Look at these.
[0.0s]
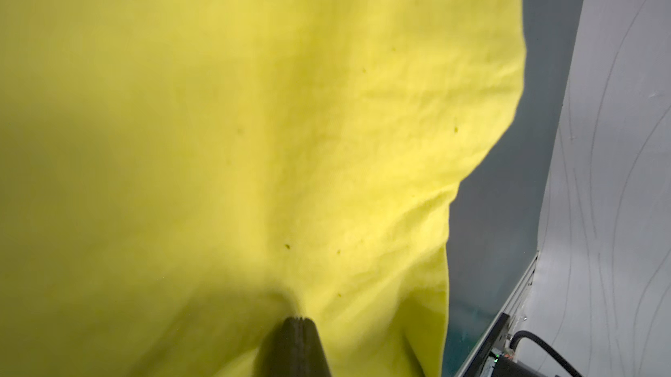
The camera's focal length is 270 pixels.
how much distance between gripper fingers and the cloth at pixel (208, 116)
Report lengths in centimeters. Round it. 8 centimetres in a straight line.
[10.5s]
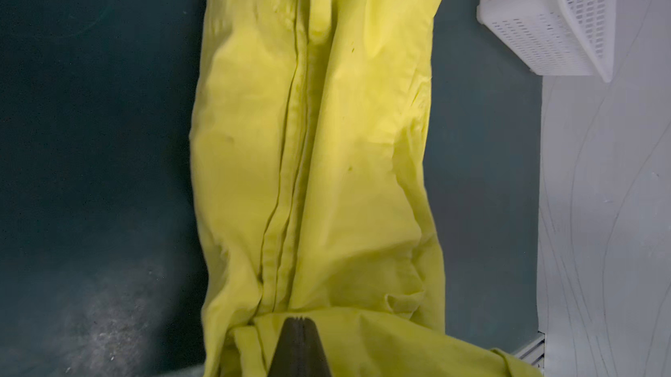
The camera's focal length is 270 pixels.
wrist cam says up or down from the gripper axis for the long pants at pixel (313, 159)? Head up to aim at the long pants at pixel (313, 159).
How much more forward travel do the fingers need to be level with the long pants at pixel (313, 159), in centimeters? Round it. Around 11 centimetres forward.
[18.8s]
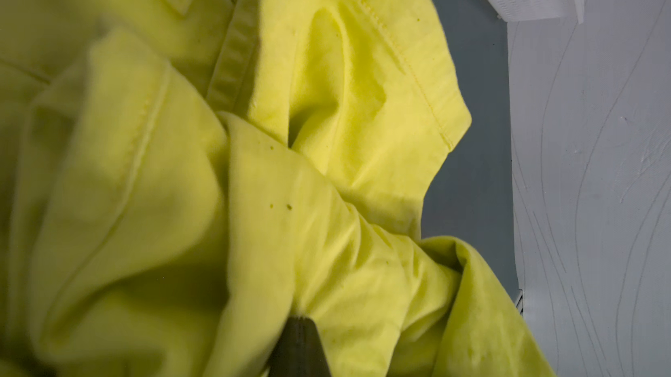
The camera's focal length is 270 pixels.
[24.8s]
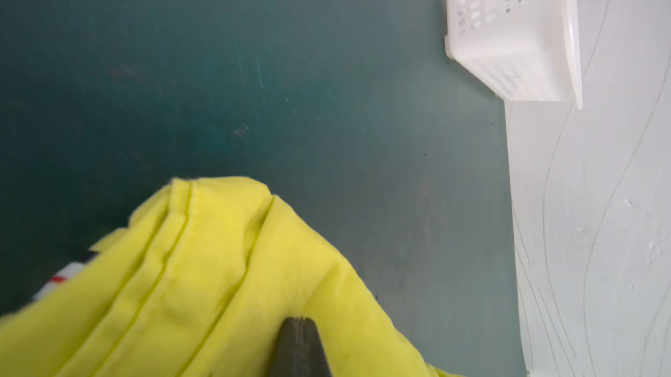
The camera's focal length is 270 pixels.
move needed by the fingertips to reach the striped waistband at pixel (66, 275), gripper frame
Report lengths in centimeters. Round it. Should be 6 centimetres left, 4 centimetres up and 1 centimetre back.
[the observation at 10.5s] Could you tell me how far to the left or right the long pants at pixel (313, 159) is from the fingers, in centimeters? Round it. 1 centimetre right, more or less.
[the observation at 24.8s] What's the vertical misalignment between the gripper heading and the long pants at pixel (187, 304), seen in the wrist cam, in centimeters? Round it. 2 centimetres up relative to the gripper axis.
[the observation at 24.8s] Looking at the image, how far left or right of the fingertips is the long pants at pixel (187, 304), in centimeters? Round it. It's 3 centimetres left.
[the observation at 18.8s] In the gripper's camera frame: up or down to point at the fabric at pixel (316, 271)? Needs to go up.
